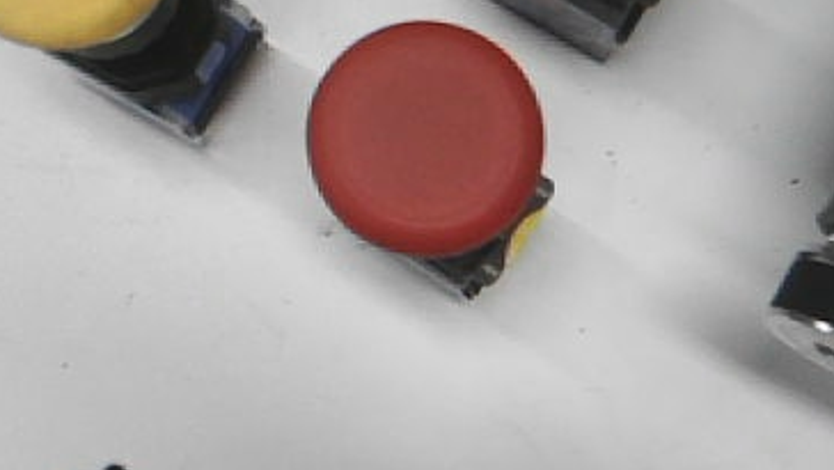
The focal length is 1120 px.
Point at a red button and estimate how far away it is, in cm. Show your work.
Position in the image: (422, 115)
Opposite edges: (308, 139), (544, 139)
Span in the image = 544 − 308 = 236 px
Actual span ≈ 3.7 cm
Depth = focal length × actual span / span in the image = 1120 × 3.7 / 236 = 17.6 cm
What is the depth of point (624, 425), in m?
0.249
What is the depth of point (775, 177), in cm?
25.6
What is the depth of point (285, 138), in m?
0.252
